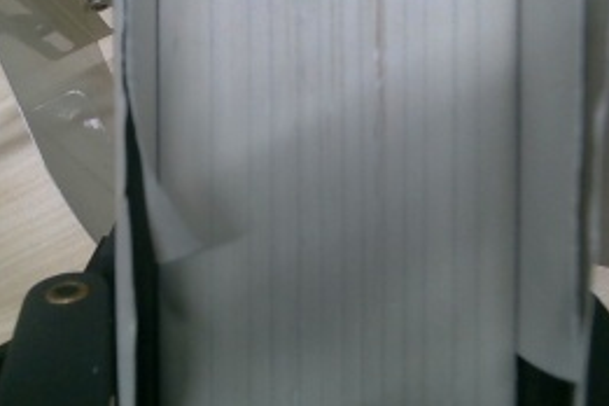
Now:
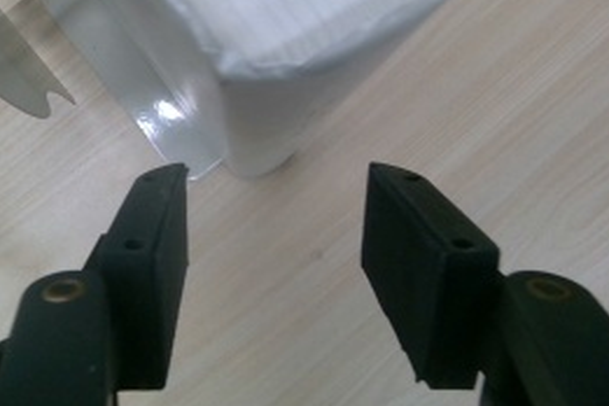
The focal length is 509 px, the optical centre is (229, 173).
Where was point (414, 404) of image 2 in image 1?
out of view
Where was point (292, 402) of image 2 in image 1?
out of view
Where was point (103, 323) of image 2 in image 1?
on the gripper
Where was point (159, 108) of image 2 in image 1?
hidden
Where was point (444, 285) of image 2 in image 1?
on the gripper
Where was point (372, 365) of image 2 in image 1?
out of view
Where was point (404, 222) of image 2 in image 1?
on the gripper
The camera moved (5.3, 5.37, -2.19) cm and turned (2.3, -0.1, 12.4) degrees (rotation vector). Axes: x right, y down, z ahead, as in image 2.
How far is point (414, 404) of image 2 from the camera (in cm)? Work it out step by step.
In image 1: out of view, so can't triangulate
Estimated depth ≈ 26.2 cm
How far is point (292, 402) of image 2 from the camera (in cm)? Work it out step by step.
In image 1: out of view, so can't triangulate
Estimated depth ≈ 26.2 cm
